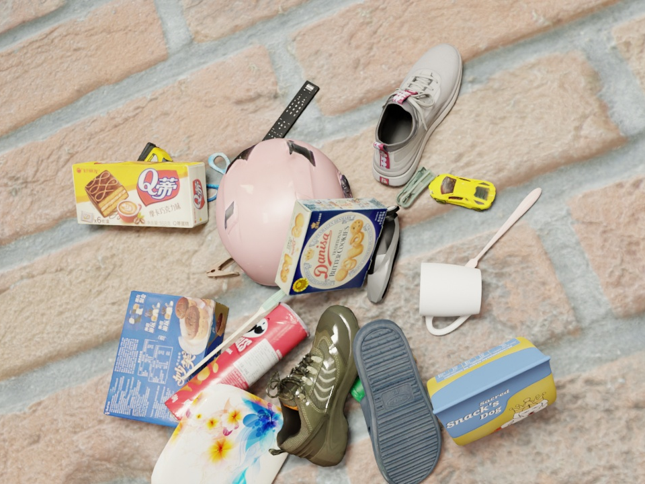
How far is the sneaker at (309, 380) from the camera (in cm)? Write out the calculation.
Edge pixels: (333, 305), (313, 463)
True size parallel to the image plane: about 23.5 cm
Size in the image = sqrt((333 - 313)^2 + (463 - 305)^2) = 159 px
Focal length: about 620 px
Distance = focal length * true size / size in the image = 620 * 23.5 / 159 = 91.6 cm
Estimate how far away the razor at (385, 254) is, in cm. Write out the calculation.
Edge pixels: (399, 207), (370, 301)
True size parallel to the image plane: about 15.7 cm
Size in the image = sqrt((399 - 370)^2 + (301 - 207)^2) = 98 px
Distance = focal length * true size / size in the image = 620 * 15.7 / 98 = 99.3 cm
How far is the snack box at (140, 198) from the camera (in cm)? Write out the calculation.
Edge pixels: (74, 193), (206, 195)
True size parallel to the image plane: about 23.4 cm
Size in the image = sqrt((206 - 74)^2 + (195 - 193)^2) = 132 px
Distance = focal length * true size / size in the image = 620 * 23.4 / 132 = 109.9 cm
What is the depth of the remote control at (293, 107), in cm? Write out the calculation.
Edge pixels: (313, 83), (272, 139)
True size parallel to the image plane: about 12.5 cm
Size in the image = sqrt((313 - 272)^2 + (139 - 83)^2) = 69 px
Distance = focal length * true size / size in the image = 620 * 12.5 / 69 = 112.3 cm
